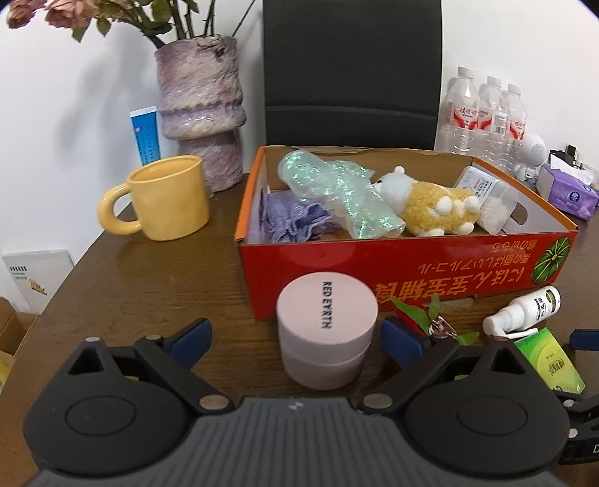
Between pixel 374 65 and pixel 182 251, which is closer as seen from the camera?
pixel 182 251

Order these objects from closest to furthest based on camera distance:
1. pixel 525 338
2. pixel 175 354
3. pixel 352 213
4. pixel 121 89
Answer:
pixel 175 354, pixel 525 338, pixel 352 213, pixel 121 89

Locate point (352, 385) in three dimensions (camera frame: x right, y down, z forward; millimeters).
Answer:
(34, 82, 157)

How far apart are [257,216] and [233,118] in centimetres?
20.8

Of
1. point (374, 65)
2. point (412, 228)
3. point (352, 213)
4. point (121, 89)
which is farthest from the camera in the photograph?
point (121, 89)

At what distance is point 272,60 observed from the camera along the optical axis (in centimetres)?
29.7

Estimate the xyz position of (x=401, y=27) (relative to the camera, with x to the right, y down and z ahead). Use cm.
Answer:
(14.2, -30.5, 26.9)

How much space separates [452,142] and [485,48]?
24.3 centimetres

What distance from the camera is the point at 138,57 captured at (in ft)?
1.18

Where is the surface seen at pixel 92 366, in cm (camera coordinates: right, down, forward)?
(-7.2, 4.0, 7.3)

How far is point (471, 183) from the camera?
0.31 metres

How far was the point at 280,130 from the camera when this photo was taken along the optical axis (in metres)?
0.35

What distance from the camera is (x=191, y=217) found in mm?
305

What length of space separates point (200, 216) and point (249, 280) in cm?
17.4

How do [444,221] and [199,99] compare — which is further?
[199,99]

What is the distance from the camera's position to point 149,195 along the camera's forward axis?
0.27m

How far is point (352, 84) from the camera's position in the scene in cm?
31.9

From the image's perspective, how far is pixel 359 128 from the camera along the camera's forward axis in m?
0.35

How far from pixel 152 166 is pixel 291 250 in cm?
26.8

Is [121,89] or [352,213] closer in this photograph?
[352,213]

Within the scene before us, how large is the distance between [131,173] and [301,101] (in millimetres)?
235

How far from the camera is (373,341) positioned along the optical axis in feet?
0.60

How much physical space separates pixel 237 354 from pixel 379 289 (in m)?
0.11
